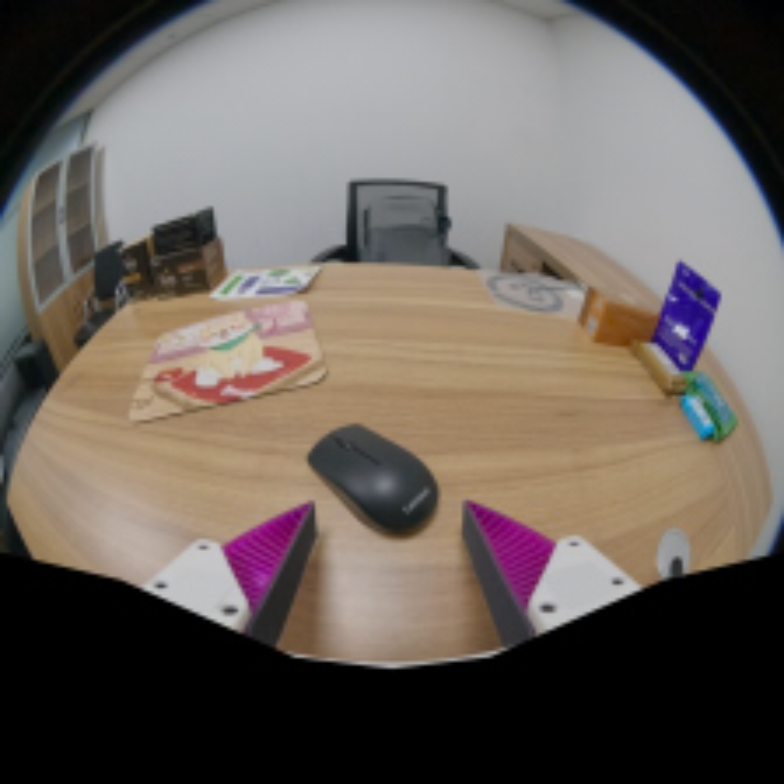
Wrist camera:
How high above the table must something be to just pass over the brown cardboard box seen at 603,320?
roughly 6.6 centimetres

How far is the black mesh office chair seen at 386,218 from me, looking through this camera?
roughly 104.8 centimetres

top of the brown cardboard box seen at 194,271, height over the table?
roughly 8.6 centimetres

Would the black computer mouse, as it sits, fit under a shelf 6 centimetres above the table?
yes

